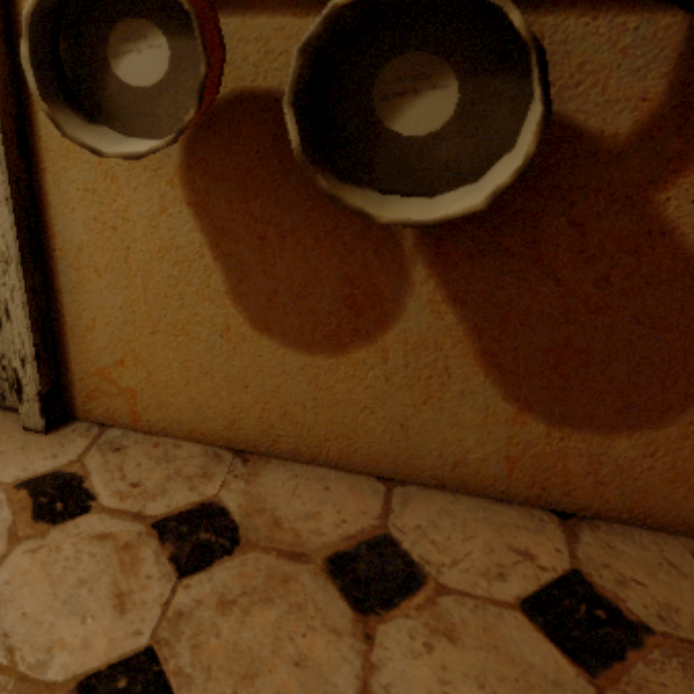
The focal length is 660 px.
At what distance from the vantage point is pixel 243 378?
1197 mm

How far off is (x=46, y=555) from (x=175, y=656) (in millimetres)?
273

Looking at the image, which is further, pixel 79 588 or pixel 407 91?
pixel 79 588

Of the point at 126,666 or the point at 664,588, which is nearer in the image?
the point at 126,666

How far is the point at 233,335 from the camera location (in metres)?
1.15

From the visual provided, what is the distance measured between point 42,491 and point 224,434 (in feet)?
1.11

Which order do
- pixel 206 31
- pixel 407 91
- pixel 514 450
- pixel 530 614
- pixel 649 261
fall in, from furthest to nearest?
1. pixel 514 450
2. pixel 530 614
3. pixel 649 261
4. pixel 407 91
5. pixel 206 31

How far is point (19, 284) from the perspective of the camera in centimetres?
110

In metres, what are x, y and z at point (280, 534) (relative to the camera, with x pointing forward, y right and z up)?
(1.12, -0.12, -0.29)

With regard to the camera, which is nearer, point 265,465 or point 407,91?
point 407,91

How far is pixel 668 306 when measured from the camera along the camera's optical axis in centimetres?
101

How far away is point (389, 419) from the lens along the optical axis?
119 cm

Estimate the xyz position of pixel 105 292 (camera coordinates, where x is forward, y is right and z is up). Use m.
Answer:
(1.15, -0.44, 0.10)

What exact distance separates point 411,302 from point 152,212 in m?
0.45

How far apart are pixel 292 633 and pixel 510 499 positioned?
1.47 ft

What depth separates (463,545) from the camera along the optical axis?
3.74 feet

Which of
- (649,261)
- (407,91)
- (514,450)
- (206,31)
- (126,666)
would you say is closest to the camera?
(206,31)

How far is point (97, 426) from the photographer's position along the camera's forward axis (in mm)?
1304

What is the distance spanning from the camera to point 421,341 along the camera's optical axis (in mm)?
1101

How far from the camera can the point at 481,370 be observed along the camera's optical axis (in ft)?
3.64

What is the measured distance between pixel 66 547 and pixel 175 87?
74 centimetres

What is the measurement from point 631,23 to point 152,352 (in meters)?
0.91

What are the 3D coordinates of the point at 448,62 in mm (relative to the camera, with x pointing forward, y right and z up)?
(733, 115, 326)
